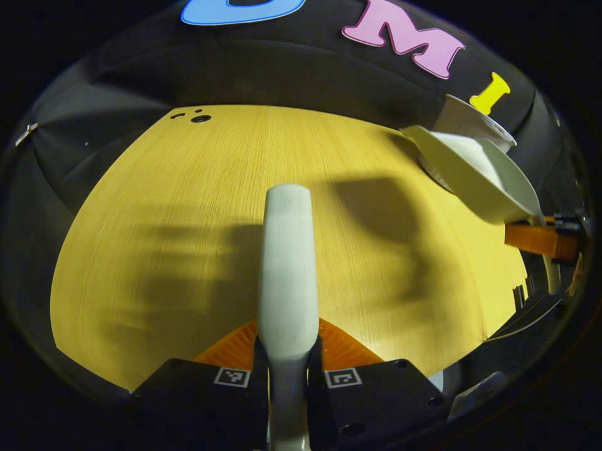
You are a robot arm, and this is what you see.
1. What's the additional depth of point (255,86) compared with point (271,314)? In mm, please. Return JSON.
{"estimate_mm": 291}
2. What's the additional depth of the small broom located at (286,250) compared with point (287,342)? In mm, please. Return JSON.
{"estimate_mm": 29}
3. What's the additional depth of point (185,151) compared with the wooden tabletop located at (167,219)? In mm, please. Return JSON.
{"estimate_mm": 79}
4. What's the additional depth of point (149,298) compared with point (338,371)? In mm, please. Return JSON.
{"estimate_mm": 95}
